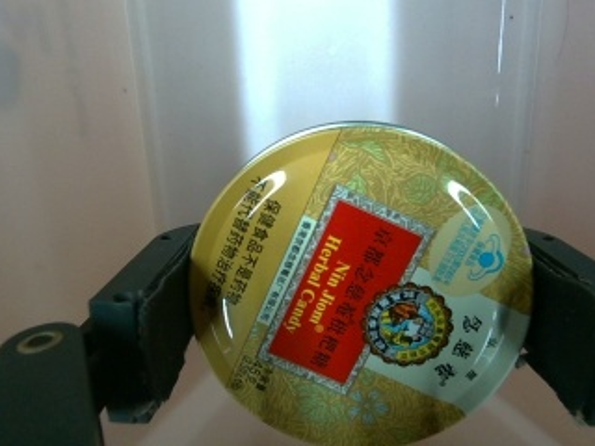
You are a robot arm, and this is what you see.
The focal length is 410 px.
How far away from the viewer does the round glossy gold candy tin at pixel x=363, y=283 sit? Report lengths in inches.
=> 2.7 inches
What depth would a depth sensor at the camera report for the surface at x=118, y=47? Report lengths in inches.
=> 5.7 inches
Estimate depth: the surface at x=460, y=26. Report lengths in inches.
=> 5.4 inches
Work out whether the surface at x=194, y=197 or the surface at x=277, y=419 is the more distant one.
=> The surface at x=194, y=197
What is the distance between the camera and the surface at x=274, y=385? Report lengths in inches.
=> 3.0 inches
